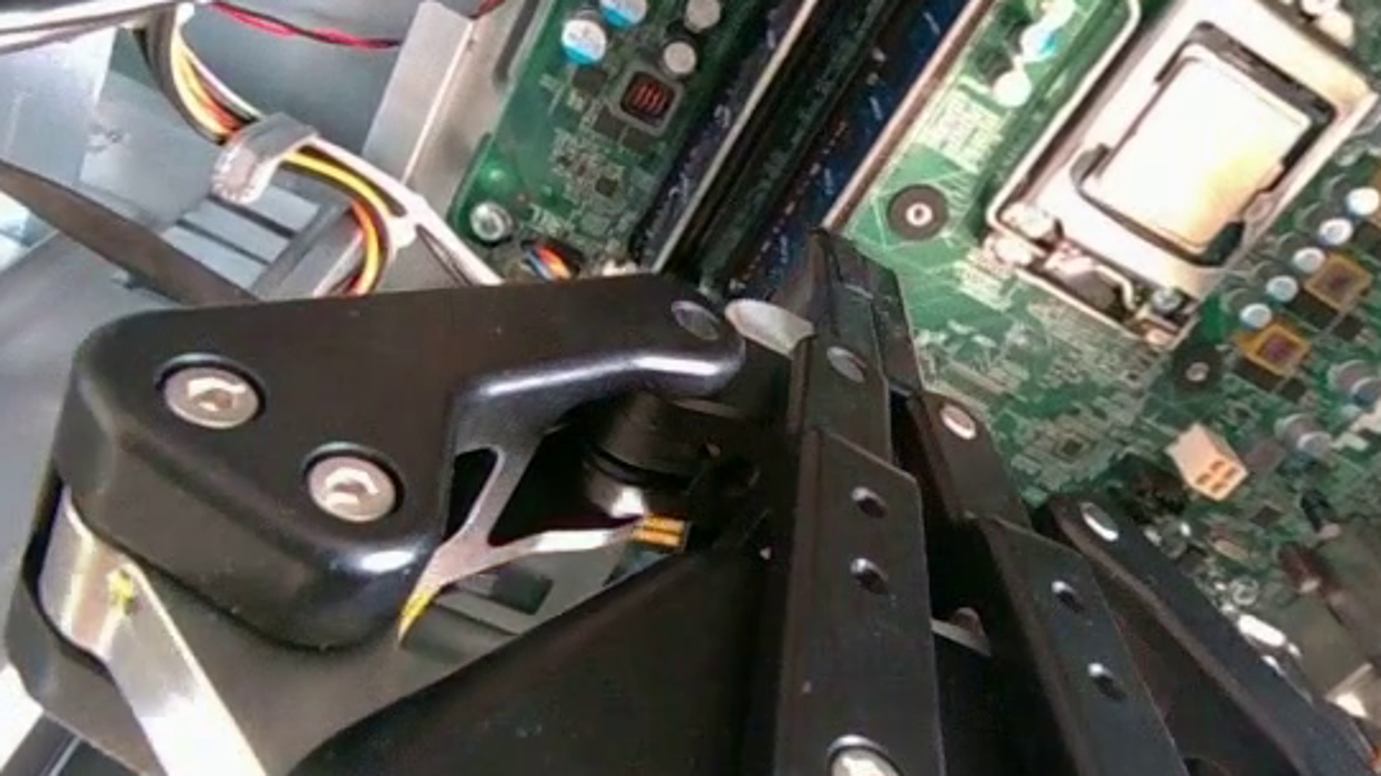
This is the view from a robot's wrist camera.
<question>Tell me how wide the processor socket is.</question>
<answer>6.8 cm</answer>
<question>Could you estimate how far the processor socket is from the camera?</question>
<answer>19.2 cm</answer>
